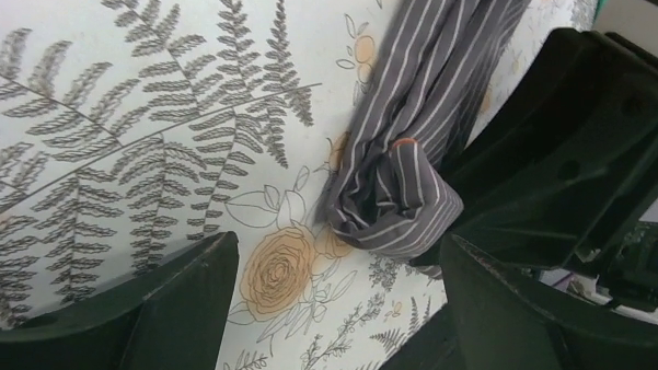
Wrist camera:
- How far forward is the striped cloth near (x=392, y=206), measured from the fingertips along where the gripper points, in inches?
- 1.1 inches
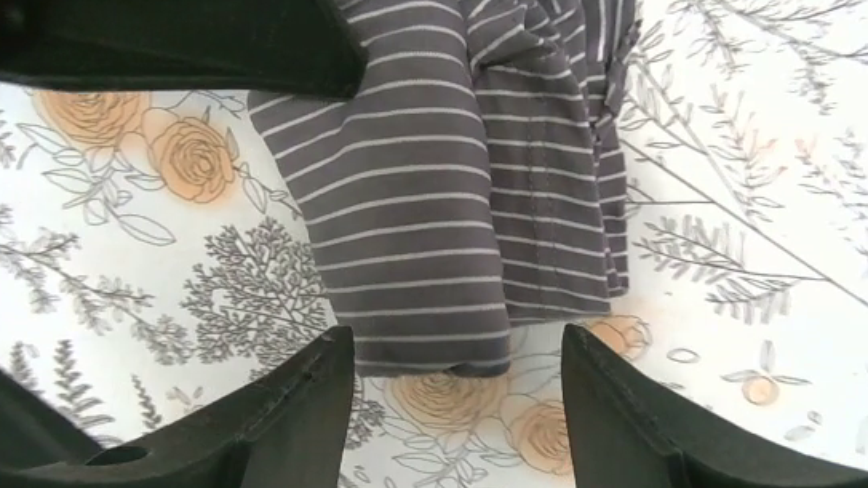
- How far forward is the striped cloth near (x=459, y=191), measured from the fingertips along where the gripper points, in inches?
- 1.0 inches
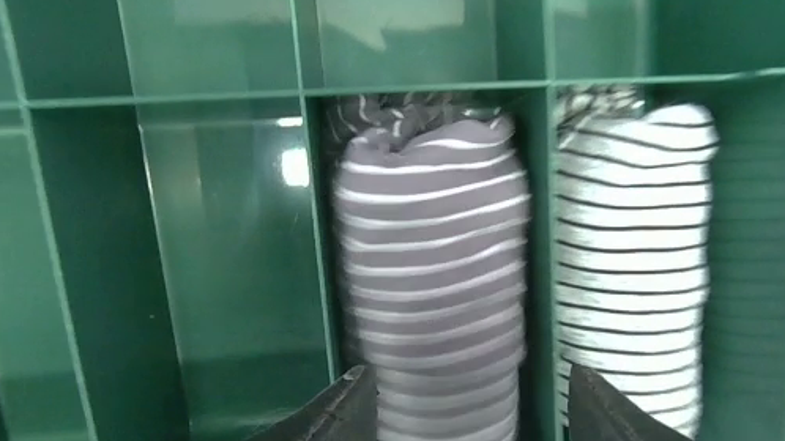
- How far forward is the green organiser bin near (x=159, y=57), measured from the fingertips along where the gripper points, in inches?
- 3.9 inches
